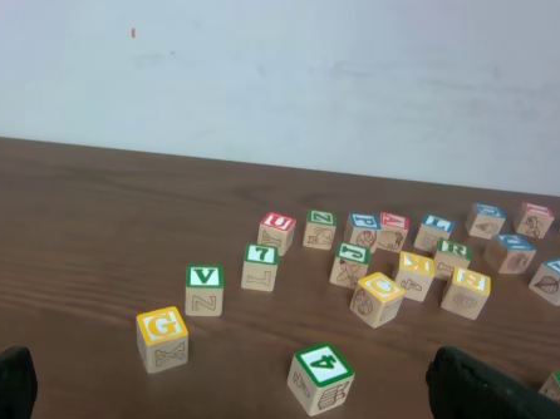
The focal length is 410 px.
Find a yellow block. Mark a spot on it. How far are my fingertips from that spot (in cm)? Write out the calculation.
Where the fingertips would meet: pixel (224, 370), depth ≈ 9.5 cm
Yellow block: pixel (163, 326), depth ≈ 28.7 cm
Ahead = object depth - fingertip depth = 28.7 - 9.5 = 19.2 cm
Right of the fingertips ≈ -4.5 cm
Down from the fingertips ≈ 3.7 cm
Straight-line distance = √(ahead² + right² + down²) = √(19.2² + (-4.5)² + 3.7²) = 20.1 cm
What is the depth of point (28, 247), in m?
0.403
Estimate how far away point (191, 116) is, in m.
0.599
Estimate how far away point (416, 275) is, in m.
0.364
